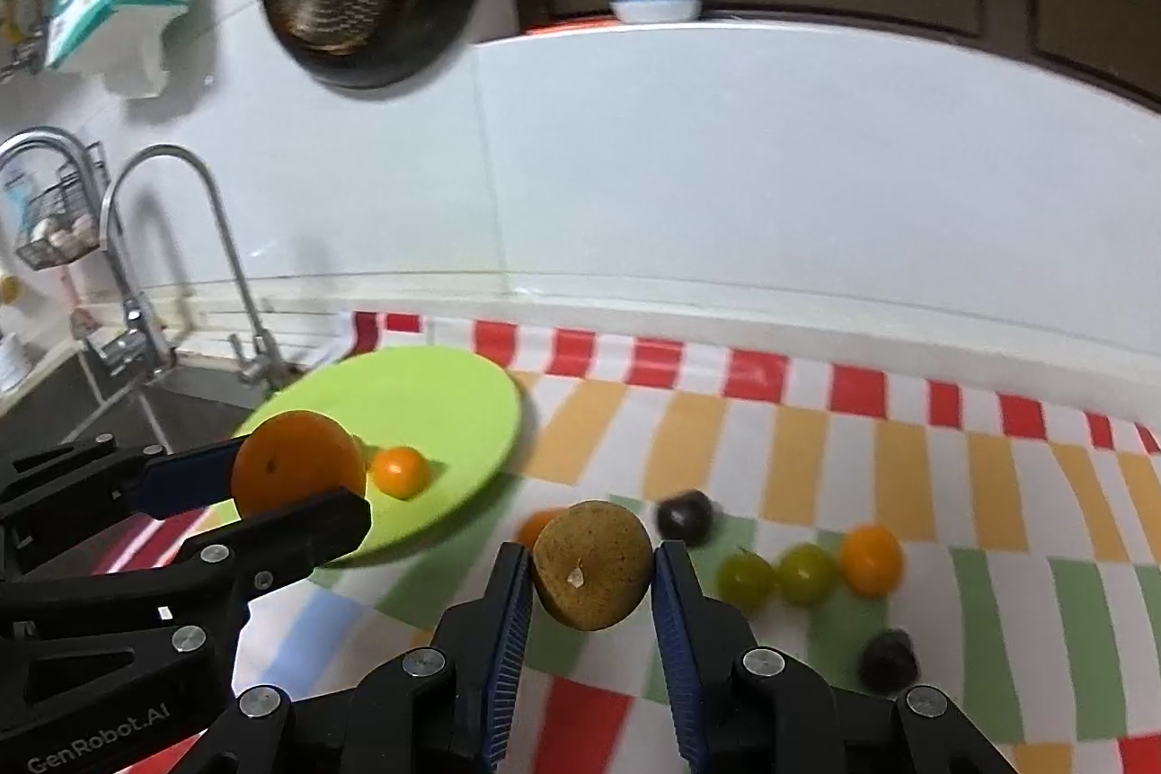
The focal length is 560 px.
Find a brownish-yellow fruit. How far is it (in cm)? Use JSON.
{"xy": [595, 551], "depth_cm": 11.2}
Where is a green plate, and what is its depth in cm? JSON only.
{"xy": [440, 401], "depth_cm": 38.7}
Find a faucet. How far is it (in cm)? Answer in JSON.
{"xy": [266, 369], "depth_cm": 45.0}
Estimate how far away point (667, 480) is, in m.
0.315
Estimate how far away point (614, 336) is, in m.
0.415
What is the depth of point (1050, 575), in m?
0.216
